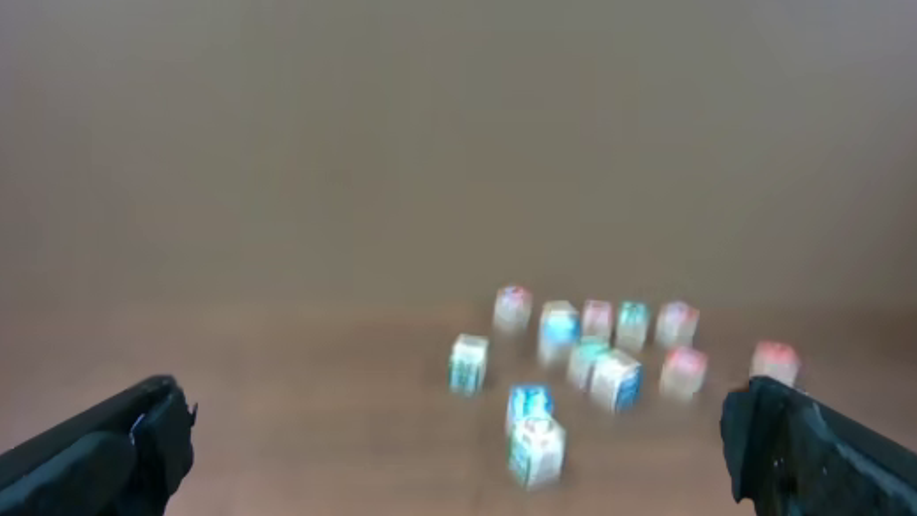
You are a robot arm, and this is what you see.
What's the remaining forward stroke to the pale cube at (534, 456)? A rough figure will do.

219 millimeters

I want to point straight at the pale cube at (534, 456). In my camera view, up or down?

Down

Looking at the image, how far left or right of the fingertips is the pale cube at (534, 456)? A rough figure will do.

Right: 49 millimeters

